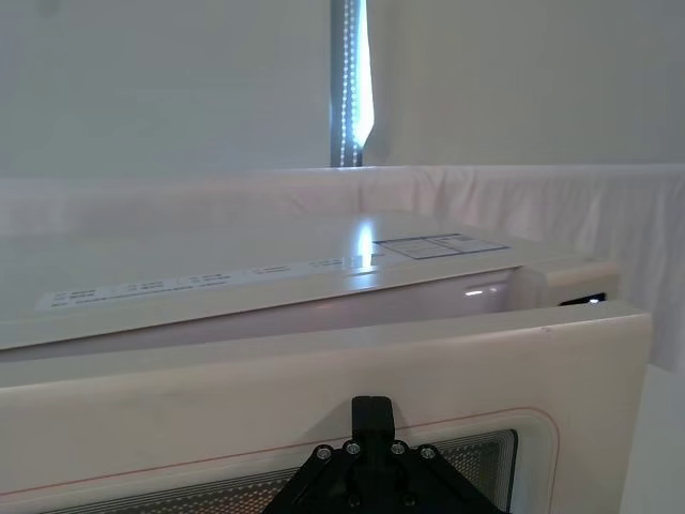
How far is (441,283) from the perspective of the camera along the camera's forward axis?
0.260m

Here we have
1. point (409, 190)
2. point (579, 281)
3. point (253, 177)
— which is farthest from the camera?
point (409, 190)

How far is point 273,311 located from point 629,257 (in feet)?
3.021

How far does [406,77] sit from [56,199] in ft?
2.112

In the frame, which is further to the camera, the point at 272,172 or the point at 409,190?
the point at 409,190

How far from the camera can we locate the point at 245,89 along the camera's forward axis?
2.333ft

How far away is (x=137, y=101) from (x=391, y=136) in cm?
45.4

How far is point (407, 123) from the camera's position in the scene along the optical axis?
850 millimetres

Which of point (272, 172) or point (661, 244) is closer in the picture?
point (272, 172)

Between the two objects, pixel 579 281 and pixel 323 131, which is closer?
pixel 579 281

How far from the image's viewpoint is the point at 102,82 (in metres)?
0.625

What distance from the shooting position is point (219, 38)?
0.676 m

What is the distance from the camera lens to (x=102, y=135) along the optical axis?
63.9 cm

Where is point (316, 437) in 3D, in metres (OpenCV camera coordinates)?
(-0.012, 0.073, 0.172)

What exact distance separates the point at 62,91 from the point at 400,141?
57.5 centimetres

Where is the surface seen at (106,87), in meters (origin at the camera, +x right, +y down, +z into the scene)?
(-0.358, -0.255, 0.628)

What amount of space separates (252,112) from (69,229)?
385 millimetres

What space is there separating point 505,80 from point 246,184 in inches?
26.02

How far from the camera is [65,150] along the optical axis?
24.57 inches

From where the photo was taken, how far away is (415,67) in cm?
82.8

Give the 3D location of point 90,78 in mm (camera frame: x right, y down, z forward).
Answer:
(-375, -263, 617)

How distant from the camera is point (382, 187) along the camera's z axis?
58.7 centimetres

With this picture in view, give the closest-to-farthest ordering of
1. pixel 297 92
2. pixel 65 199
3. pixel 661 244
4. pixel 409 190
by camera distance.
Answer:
pixel 65 199
pixel 409 190
pixel 297 92
pixel 661 244
